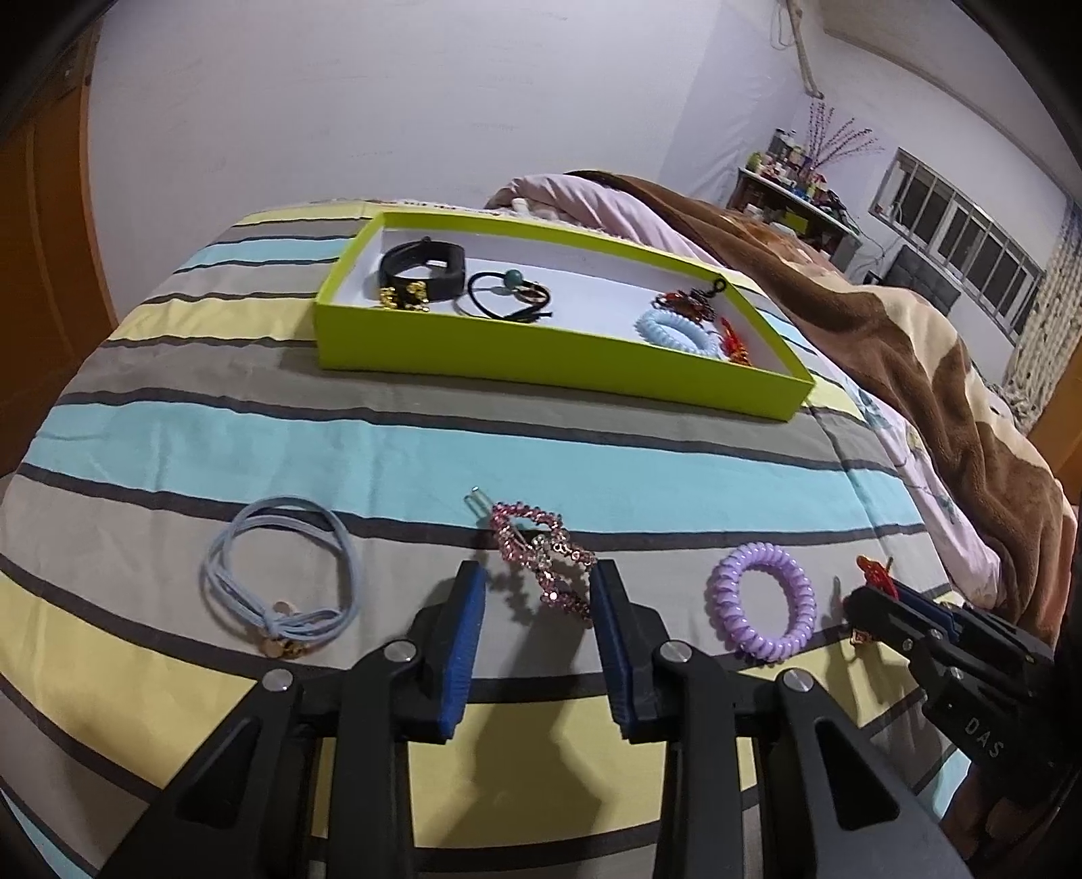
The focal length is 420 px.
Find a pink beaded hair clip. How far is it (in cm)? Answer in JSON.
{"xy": [535, 554], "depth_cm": 12.9}
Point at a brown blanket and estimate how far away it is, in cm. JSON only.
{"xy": [865, 318], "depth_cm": 53.2}
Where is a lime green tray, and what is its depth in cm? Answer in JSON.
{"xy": [602, 282], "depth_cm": 29.8}
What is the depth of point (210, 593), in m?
0.098
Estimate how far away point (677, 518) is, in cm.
16.4
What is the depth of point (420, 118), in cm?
85.1
